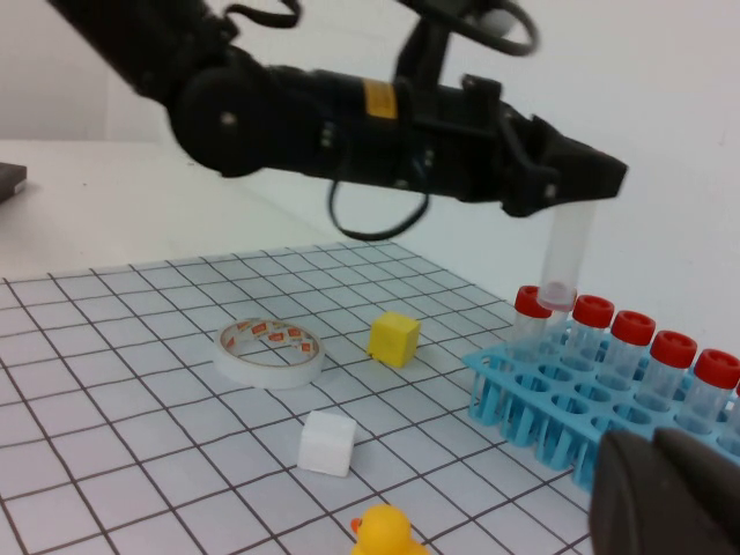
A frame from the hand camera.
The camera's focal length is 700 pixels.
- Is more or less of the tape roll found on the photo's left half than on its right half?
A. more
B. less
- A.
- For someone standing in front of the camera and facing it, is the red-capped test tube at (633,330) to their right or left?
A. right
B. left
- B.
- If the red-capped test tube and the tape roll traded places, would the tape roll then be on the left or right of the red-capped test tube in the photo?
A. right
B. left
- A.
